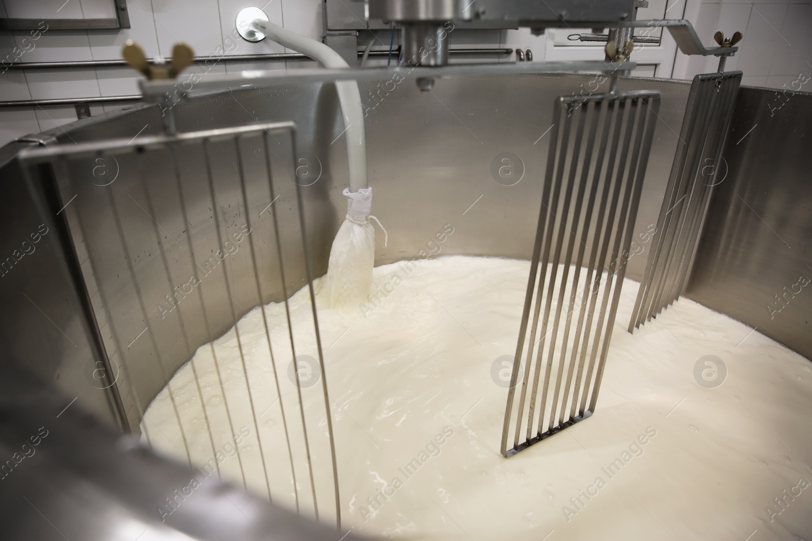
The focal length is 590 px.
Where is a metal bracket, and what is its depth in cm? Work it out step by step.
Position in the image: (684, 37)
Edges: (629, 21), (732, 55)
Size in the image = √((732 - 629)² + (55 - 21)²) = 108 px
Actual size ≈ 26.2 cm
Distance = focal length · actual size / size in the image = 590 · 26.2 / 108 = 143.1 cm
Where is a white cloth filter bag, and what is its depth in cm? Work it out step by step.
Position in the image: (351, 255)
Edges: (341, 308), (364, 188)
Size in the image = √((364 - 341)² + (308 - 188)²) = 122 px
Actual size ≈ 39.0 cm
Distance = focal length · actual size / size in the image = 590 · 39.0 / 122 = 188.6 cm
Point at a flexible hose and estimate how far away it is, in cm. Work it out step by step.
Position in the image: (342, 90)
Edges: (266, 20), (368, 184)
Size in the image = √((368 - 266)² + (184 - 20)²) = 193 px
Actual size ≈ 60.6 cm
Distance = focal length · actual size / size in the image = 590 · 60.6 / 193 = 185.3 cm
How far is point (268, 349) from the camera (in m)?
1.74
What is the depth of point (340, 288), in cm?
190.6
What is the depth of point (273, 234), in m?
1.85
